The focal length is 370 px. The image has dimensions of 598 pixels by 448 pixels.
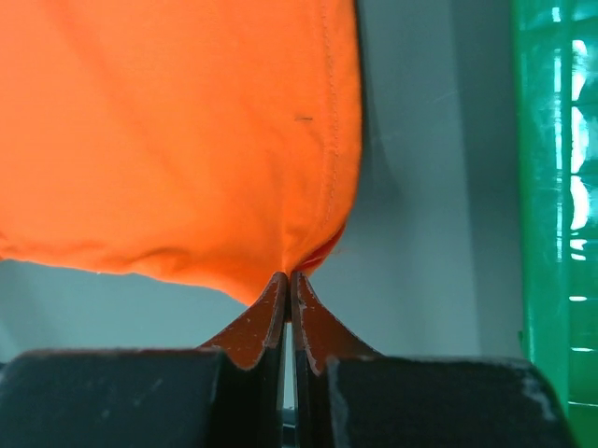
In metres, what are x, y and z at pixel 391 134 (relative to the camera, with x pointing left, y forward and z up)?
(-0.041, 0.162, 0.041)

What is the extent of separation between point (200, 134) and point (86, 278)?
0.603 ft

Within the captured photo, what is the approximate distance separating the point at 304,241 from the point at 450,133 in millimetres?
87

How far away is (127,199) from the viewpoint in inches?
9.16

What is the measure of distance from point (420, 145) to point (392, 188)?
2.3 centimetres

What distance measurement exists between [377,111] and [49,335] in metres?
0.383

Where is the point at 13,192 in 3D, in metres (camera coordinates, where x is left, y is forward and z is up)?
(0.217, 0.275, 0.026)

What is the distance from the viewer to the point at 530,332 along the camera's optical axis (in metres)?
0.153

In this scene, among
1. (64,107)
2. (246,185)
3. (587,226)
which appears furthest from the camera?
(64,107)

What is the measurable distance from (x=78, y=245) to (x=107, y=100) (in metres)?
0.123

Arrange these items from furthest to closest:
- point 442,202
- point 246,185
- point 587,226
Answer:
point 246,185, point 442,202, point 587,226

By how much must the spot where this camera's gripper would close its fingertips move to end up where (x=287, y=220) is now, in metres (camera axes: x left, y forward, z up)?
(0.002, 0.045, 0.024)

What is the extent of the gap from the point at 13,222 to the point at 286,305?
0.962 feet

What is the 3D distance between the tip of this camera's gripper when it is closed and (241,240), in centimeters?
7.0

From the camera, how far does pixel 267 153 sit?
0.185m

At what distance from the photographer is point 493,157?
0.494 feet

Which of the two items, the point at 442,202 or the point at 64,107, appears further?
the point at 64,107

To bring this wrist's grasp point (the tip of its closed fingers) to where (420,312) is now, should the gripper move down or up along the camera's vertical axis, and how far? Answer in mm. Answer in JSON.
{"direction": "down", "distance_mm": 25}

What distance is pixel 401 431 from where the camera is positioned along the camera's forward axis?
0.100ft

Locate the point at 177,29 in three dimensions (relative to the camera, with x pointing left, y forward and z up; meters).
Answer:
(0.058, 0.175, 0.096)

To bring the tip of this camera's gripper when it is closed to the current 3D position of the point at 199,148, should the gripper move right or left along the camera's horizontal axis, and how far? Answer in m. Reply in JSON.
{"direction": "left", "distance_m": 0.050}

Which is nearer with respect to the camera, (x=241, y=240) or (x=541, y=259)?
(x=541, y=259)

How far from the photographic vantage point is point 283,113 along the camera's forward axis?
0.173 metres

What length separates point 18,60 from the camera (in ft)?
0.724

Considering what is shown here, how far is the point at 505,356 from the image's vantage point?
184 millimetres

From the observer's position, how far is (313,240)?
18.9 cm

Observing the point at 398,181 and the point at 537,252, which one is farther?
the point at 398,181
